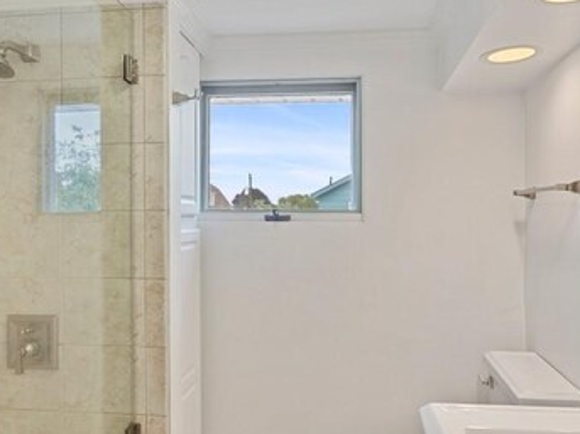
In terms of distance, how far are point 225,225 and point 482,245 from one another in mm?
1175

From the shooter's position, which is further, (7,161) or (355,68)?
(355,68)

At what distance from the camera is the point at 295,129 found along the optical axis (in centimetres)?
256

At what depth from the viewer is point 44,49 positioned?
1522mm

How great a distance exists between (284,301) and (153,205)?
83cm

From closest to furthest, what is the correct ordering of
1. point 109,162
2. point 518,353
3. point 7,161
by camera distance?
point 7,161
point 109,162
point 518,353

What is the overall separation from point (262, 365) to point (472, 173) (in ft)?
4.27

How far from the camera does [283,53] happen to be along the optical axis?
2432mm

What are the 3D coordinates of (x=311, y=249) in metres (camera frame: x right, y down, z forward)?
(0.10, 0.15, 2.39)

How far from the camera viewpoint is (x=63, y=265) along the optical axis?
161 centimetres

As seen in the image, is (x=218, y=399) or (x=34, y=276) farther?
(x=218, y=399)

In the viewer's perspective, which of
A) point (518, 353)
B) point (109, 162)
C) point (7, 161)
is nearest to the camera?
point (7, 161)

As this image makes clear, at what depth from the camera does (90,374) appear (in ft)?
5.53

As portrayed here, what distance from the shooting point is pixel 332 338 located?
237 cm

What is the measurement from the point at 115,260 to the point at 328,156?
3.80ft

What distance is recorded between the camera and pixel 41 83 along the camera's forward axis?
5.01ft

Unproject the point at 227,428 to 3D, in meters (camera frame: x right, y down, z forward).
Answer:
(-0.29, 0.99, 2.42)

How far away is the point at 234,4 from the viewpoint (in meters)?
2.08

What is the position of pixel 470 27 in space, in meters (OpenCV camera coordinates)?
(0.58, -0.61, 1.68)

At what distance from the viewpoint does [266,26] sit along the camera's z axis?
2.31 m

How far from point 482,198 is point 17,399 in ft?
6.32

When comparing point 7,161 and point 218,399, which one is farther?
point 218,399

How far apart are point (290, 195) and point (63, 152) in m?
1.15
